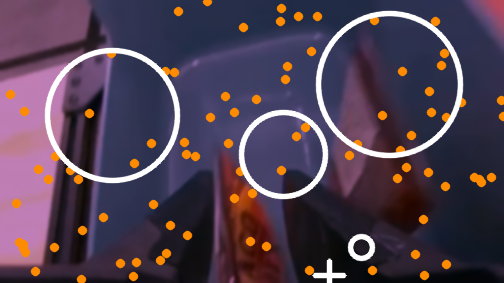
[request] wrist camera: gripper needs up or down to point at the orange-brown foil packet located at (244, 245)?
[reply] down
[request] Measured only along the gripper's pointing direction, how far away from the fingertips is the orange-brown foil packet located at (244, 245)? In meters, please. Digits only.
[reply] 0.009
